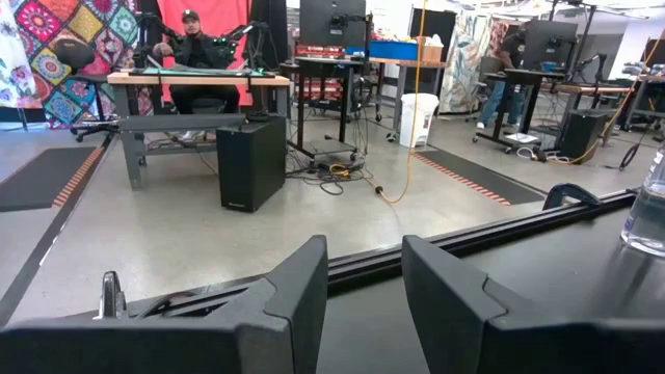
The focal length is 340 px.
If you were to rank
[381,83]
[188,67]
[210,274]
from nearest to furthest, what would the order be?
1. [210,274]
2. [188,67]
3. [381,83]

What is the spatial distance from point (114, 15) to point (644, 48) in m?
6.31

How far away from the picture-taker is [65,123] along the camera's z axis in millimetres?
3607

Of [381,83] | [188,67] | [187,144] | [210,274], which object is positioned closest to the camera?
[210,274]

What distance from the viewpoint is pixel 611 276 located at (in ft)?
1.33

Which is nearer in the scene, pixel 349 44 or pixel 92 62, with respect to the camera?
pixel 349 44

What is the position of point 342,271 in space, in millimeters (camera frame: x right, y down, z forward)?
(8, 87, 362)

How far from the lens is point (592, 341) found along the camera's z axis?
0.04m

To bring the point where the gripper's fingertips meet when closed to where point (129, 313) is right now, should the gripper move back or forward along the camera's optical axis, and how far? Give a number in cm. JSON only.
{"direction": "forward", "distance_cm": 17.7}

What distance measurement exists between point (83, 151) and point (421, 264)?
12.707 feet

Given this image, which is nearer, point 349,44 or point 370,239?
point 370,239

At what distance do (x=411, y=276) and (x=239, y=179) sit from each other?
2.13 metres

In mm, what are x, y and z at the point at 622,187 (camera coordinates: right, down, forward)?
(2573, -25, 2976)

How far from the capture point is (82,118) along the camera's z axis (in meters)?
3.63

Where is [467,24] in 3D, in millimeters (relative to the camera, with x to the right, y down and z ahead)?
(1862, -2346, 4719)

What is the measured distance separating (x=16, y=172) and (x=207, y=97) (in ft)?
5.55

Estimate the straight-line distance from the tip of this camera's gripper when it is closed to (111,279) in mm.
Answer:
278

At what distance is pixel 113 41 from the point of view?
3.62 meters

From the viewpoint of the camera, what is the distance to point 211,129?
2240 millimetres

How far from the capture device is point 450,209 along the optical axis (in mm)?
2441

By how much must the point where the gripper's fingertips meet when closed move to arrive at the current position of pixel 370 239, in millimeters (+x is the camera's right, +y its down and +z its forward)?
(199, 274, 1903)

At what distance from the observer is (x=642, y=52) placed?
4.25 meters

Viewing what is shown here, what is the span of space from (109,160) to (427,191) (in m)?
2.76

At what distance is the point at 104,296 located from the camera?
274 millimetres

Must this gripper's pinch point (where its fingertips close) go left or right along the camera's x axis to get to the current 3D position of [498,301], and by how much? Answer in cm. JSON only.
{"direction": "right", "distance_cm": 2.1}

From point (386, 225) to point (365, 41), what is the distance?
1.60 metres

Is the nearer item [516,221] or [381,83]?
[516,221]
